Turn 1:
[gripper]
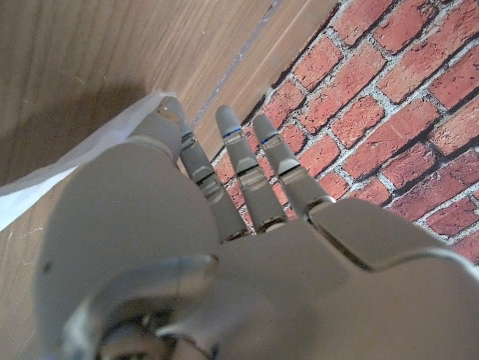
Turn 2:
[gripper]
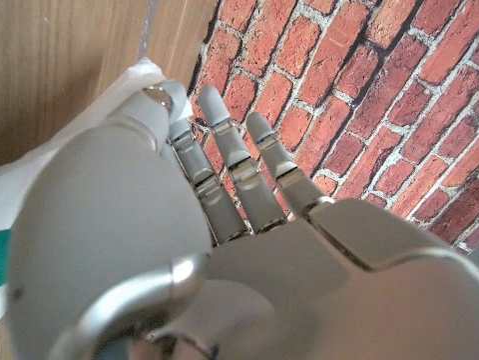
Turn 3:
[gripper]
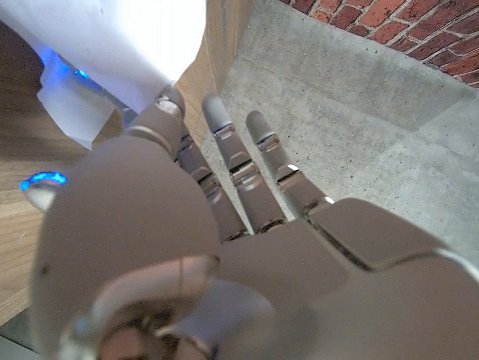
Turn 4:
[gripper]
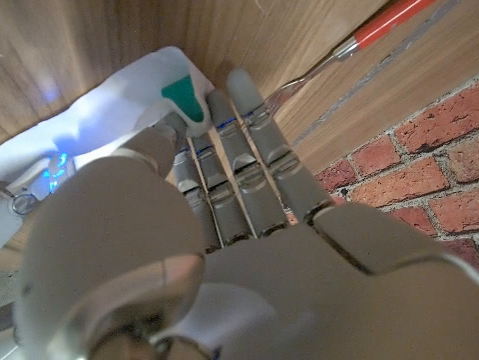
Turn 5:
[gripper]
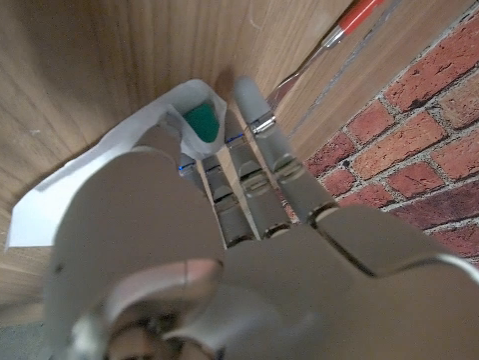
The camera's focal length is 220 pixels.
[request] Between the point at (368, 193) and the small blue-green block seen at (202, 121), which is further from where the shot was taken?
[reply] point at (368, 193)
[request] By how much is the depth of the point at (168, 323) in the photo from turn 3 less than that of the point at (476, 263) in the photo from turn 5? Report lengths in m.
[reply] 0.434
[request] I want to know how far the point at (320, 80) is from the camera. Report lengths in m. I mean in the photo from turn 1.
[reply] 0.495
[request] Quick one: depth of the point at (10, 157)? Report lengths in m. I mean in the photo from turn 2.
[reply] 0.114
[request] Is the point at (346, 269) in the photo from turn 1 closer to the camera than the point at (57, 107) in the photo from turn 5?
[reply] yes
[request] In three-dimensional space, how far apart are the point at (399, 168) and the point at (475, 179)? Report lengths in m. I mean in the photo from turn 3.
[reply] 0.252
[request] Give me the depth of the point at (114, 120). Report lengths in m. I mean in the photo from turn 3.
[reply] 0.221
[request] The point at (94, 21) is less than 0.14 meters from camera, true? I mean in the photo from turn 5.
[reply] yes
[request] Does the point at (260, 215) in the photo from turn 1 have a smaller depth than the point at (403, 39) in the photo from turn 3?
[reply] yes
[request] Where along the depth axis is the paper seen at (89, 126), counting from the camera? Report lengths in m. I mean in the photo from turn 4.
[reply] 0.134
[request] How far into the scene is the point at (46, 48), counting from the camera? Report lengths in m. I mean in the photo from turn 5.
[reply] 0.071
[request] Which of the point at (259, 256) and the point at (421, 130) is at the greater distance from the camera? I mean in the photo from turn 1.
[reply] point at (421, 130)
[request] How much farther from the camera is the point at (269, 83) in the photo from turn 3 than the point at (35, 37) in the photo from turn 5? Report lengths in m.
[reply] 0.809
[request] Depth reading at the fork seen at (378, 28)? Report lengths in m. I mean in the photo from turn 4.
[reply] 0.159
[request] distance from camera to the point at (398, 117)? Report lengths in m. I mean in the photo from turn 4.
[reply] 0.431
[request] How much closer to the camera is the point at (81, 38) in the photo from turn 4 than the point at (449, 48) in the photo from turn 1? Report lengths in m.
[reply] 0.353
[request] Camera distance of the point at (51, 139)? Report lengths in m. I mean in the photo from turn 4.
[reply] 0.131
